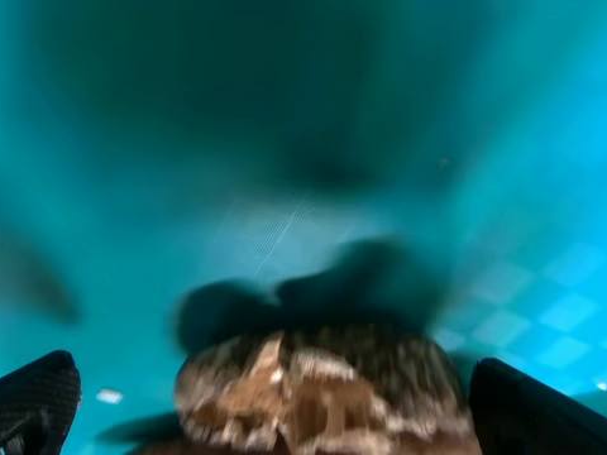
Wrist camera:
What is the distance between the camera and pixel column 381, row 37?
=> around 0.074 m
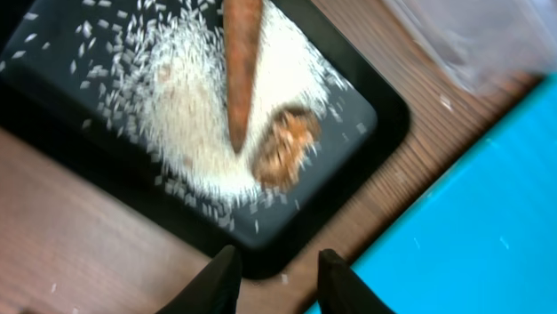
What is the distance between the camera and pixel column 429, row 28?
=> around 0.228 m
